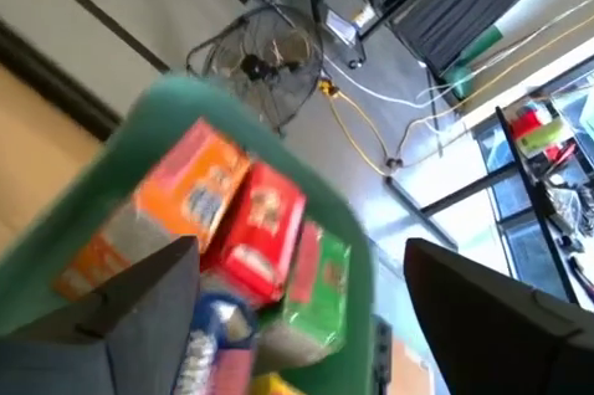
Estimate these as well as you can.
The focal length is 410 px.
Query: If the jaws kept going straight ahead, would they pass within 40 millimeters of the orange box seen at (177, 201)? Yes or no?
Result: No
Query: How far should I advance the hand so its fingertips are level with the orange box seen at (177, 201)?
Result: The orange box seen at (177, 201): 7.2 centimeters.
